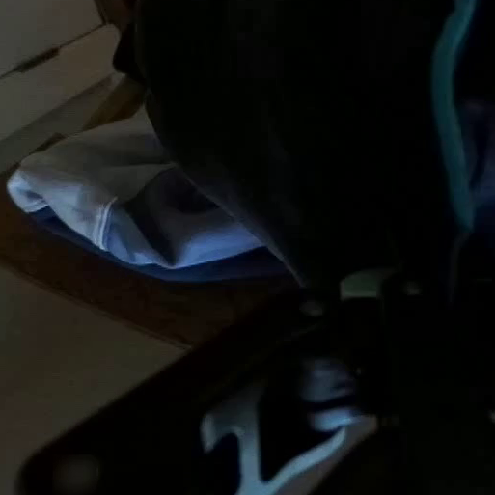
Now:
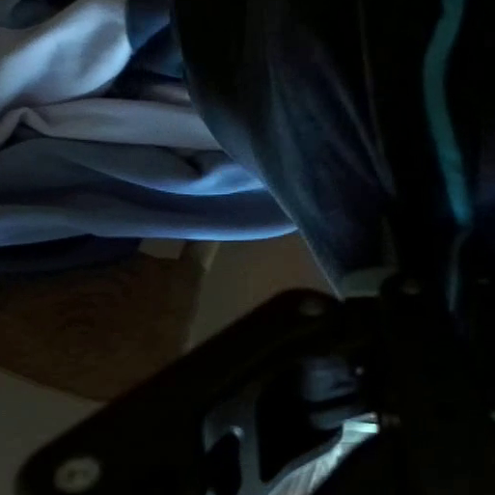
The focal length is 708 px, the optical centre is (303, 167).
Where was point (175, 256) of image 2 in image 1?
hidden
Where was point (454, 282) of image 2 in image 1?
on the gripper
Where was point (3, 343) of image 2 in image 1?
hidden
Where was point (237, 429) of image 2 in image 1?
on the gripper
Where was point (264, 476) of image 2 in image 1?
on the gripper
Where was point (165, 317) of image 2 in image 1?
hidden
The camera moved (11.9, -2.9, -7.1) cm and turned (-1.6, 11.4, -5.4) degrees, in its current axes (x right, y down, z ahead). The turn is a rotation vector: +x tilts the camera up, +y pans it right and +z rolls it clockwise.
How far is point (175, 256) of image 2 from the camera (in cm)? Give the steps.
Same point in image 1: hidden, so can't triangulate
Depth by eye ~ 64.9 cm
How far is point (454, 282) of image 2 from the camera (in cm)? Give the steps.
Same point in image 1: it moves with the camera, so can't triangulate
Depth by eye ~ 13.8 cm
